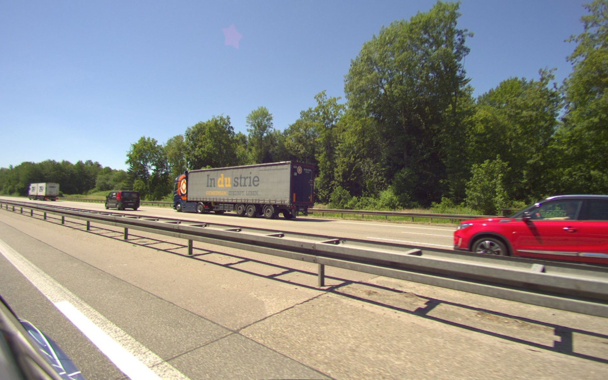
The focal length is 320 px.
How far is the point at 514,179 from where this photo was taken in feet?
117

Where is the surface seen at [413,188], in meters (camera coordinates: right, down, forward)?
(15.85, -0.10, 43.89)

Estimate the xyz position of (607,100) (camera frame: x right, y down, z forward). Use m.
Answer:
(28.22, -7.88, 28.89)

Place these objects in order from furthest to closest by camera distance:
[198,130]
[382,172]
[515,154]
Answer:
[198,130] → [382,172] → [515,154]

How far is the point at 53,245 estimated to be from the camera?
9196mm

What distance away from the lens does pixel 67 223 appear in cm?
1638

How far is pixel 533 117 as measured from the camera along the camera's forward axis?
35898 mm

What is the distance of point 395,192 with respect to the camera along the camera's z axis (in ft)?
146

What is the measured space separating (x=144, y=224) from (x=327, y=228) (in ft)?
32.6

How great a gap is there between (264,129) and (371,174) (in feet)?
77.0

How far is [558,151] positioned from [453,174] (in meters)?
12.6

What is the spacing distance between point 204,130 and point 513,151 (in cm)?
6340

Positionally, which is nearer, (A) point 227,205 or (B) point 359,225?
(B) point 359,225

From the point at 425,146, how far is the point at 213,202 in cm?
3225

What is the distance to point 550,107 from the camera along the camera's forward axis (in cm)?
3151

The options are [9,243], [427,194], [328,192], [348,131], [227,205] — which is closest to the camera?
[9,243]

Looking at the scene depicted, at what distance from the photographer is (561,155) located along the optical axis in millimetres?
33473

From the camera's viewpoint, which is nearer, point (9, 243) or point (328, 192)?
point (9, 243)

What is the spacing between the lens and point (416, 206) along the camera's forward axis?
1671 inches

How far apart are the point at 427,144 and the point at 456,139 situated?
673 cm

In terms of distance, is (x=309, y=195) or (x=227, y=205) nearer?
(x=309, y=195)

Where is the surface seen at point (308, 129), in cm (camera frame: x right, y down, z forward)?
(171, -1082, 5932)

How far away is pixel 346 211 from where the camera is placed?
2561 cm
